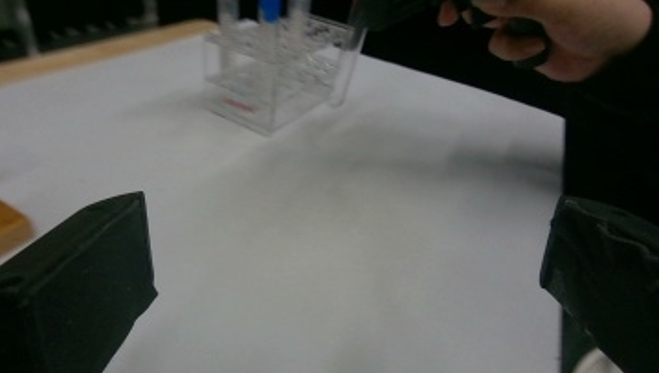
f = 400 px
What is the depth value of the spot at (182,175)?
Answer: The camera is 30.1 centimeters from the spot at (182,175).
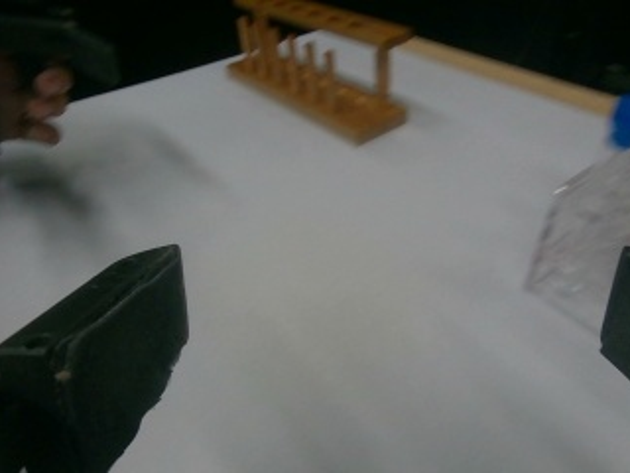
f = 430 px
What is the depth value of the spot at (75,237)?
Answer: The camera is 32.6 centimeters from the spot at (75,237).
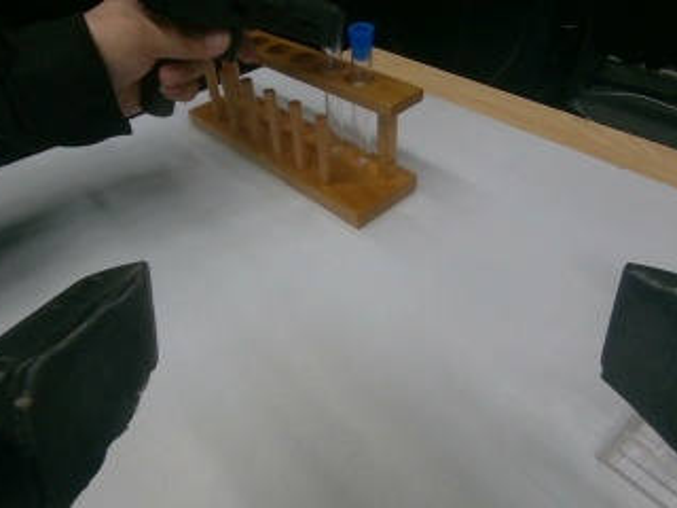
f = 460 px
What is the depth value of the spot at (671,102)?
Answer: The camera is 168.6 centimeters from the spot at (671,102).
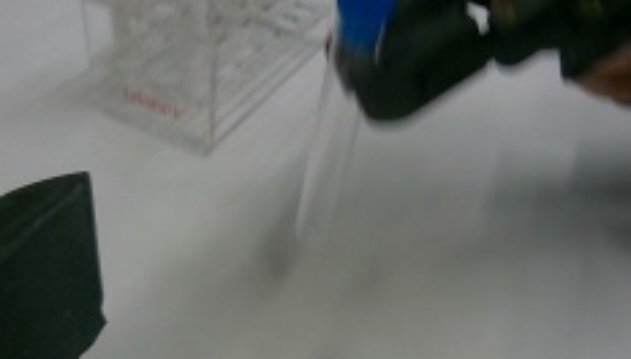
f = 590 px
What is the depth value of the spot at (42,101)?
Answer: The camera is 34.0 centimeters from the spot at (42,101).
